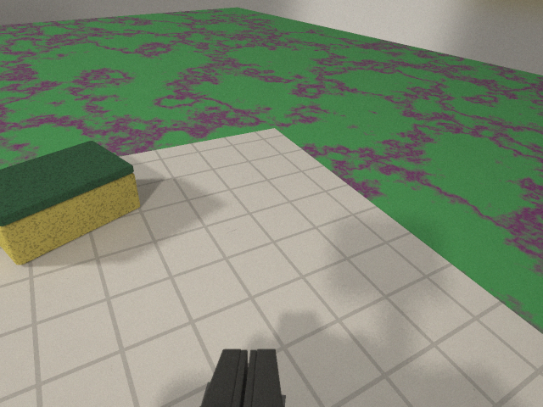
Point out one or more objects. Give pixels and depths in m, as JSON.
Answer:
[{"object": "sponge", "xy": [62, 198], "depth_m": 0.224}]

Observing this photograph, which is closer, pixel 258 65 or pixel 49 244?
pixel 49 244

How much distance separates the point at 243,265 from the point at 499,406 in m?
0.152

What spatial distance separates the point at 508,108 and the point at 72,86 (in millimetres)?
609

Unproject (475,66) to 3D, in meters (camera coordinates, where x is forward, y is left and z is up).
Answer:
(0.710, -0.400, 0.269)

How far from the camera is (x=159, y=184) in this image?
305 millimetres

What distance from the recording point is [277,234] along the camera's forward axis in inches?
10.31

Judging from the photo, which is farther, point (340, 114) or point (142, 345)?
point (340, 114)

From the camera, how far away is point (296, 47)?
0.744m

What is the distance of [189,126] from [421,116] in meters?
0.297

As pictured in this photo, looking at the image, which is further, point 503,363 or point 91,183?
point 91,183

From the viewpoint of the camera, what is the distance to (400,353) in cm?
19.0

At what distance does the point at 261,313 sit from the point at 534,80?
712mm

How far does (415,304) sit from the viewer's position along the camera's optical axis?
21.7 centimetres

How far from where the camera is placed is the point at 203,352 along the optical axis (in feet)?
0.603

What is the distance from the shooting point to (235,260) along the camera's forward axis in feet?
0.780

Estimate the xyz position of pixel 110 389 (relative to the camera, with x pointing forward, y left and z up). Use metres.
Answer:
(0.166, 0.074, -0.086)

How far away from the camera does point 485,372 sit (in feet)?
0.605
